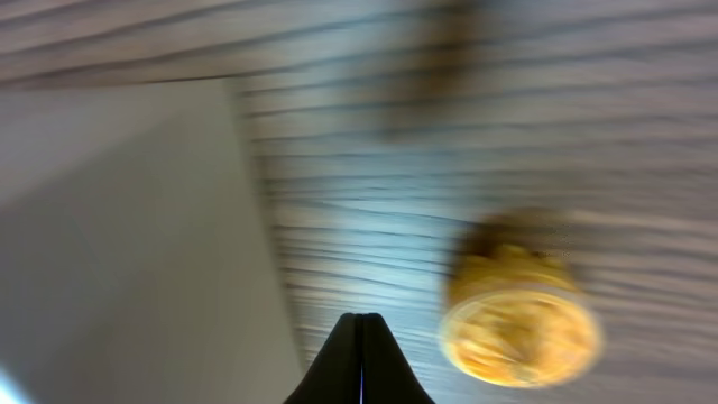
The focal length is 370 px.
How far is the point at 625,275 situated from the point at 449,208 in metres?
0.071

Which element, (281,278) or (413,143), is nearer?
(413,143)

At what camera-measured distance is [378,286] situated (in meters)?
0.156

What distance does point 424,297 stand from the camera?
15.5cm

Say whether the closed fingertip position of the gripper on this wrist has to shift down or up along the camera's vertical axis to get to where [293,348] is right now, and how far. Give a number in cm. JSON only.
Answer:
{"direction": "down", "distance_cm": 3.7}

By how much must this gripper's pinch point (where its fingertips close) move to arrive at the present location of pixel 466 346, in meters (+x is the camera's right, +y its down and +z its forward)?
(0.040, 0.018, 0.036)

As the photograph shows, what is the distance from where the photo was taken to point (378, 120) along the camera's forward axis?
0.119 metres

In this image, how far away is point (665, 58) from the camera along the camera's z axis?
98mm

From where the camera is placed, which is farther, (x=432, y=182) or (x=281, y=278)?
(x=281, y=278)

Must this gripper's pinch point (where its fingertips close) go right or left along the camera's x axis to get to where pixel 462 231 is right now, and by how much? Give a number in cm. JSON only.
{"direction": "right", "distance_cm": 4.0}

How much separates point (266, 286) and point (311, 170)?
5.4cm

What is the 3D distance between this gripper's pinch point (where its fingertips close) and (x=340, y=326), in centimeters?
1.3

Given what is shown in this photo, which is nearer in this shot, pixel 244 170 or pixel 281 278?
pixel 244 170

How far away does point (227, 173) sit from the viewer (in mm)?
123

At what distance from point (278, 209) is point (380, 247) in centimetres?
4.3

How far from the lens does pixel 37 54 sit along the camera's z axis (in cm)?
12.7

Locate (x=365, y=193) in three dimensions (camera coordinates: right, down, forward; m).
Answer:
(0.003, -0.003, 0.134)

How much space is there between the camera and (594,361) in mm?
159

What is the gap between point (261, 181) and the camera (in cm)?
13.8

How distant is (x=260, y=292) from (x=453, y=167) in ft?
0.290

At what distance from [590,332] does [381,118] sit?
3.88 inches

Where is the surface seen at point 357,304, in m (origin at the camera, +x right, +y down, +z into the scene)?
(0.001, 0.047, 0.164)

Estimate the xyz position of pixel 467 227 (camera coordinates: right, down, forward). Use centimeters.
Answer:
(4.1, 1.0, 13.4)

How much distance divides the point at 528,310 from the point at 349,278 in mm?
71

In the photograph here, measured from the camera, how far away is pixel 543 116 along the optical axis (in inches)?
4.33
